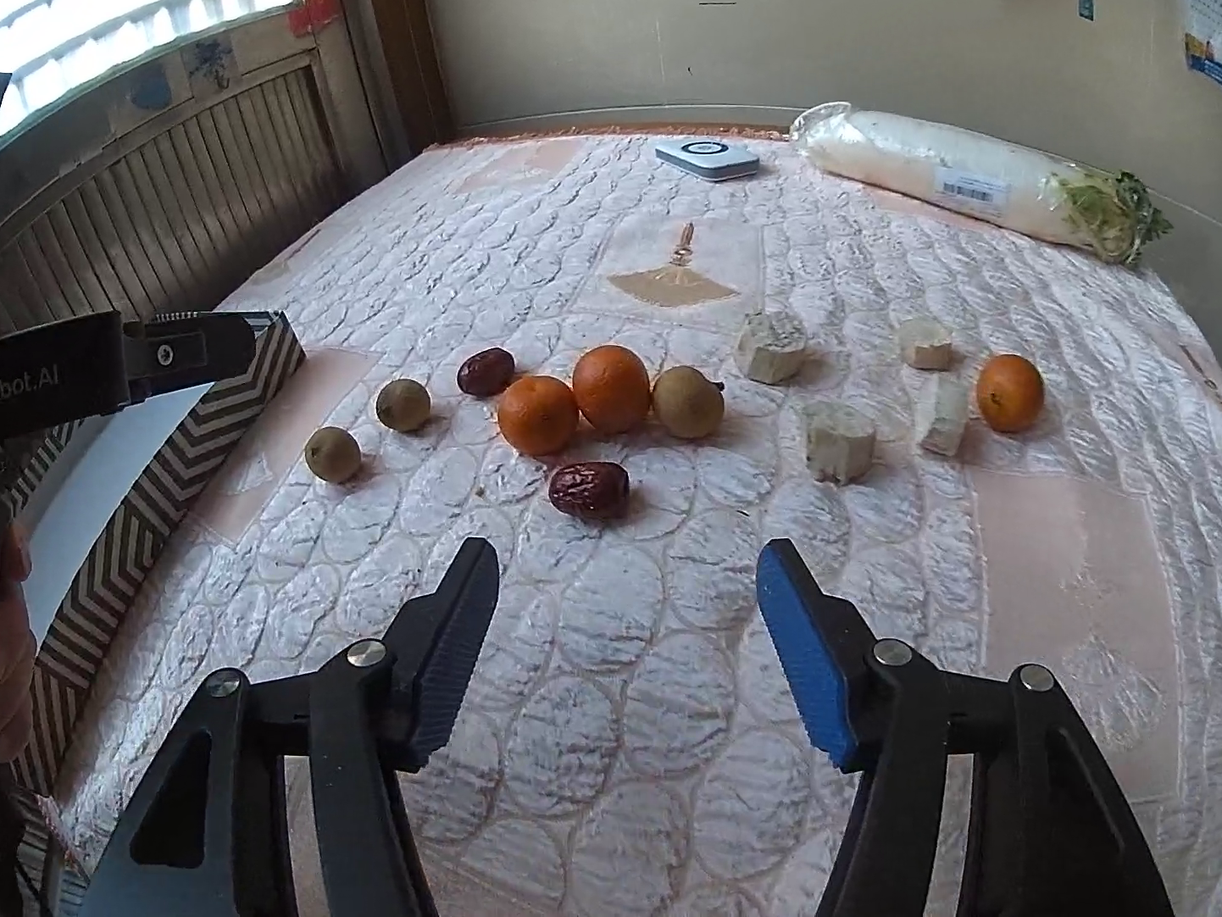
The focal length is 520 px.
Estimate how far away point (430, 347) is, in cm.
27.0
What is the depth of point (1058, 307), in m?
0.239
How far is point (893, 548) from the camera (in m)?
0.157
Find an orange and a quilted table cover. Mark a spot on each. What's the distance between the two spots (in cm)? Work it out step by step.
Orange: pixel (612, 386), depth ≈ 19.5 cm
Quilted table cover: pixel (630, 762), depth ≈ 12.2 cm
Gap in the image plane ≈ 10.7 cm
Depth gap = 19.5 − 12.2 = 7.3 cm
Total distance = √(gap in the image plane² + depth gap²) = √(10.7² + 7.3²) = 13.0 cm
